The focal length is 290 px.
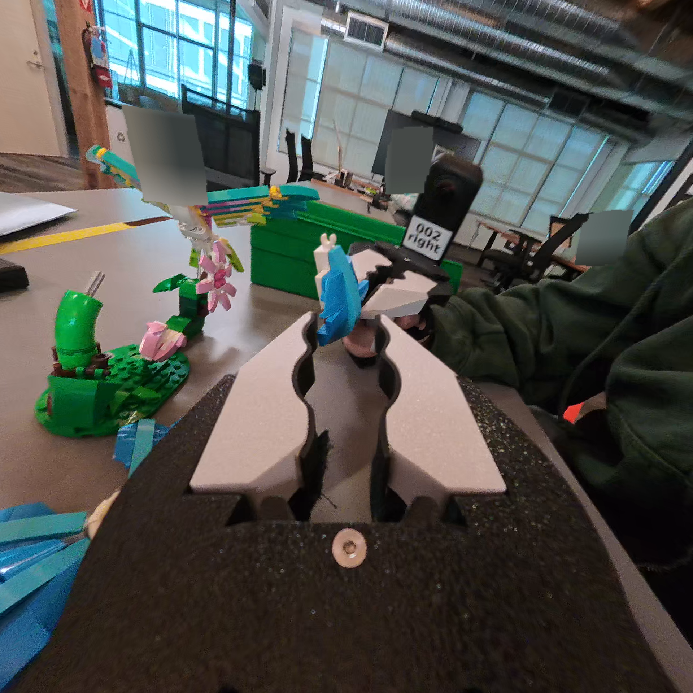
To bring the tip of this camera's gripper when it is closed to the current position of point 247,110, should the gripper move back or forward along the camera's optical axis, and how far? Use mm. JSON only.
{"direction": "forward", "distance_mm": 1540}

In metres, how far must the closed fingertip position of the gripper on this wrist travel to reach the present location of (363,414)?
0.12

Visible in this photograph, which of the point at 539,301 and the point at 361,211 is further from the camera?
the point at 361,211

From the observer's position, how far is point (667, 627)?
0.16 m

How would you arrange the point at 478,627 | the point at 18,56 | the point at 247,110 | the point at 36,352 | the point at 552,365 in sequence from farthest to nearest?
the point at 18,56 > the point at 247,110 > the point at 552,365 > the point at 36,352 > the point at 478,627

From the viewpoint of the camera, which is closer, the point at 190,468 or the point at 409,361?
the point at 190,468

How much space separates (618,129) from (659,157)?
773 millimetres

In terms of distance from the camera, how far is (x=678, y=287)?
27.3 centimetres

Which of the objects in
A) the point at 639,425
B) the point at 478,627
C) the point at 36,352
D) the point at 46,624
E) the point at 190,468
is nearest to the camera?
the point at 478,627

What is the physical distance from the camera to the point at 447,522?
65 mm

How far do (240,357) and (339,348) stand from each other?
10.7cm

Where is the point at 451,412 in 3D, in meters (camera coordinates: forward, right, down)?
(0.081, 0.029, 0.018)

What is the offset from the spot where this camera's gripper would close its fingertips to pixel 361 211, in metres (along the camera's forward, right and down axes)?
(1.659, 0.095, -0.827)

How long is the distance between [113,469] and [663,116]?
7.49m

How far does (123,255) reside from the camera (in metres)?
0.37

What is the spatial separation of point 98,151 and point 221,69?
621.4 centimetres

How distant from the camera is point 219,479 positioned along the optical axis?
64 millimetres

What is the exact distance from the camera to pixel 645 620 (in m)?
0.16

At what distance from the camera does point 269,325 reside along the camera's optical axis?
326 millimetres

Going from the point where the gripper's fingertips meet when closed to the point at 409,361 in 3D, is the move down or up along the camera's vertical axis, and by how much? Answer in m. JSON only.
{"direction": "down", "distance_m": 0.020}

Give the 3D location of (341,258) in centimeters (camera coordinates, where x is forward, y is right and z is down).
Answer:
(13.2, -0.2, -4.0)

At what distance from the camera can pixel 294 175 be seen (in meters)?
3.23

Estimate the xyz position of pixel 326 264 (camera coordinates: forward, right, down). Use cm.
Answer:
(12.9, -0.9, -3.7)

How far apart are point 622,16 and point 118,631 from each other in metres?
5.73

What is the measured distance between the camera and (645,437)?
0.24 metres

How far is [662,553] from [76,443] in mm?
427

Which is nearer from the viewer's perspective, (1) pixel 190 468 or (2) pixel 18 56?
(1) pixel 190 468
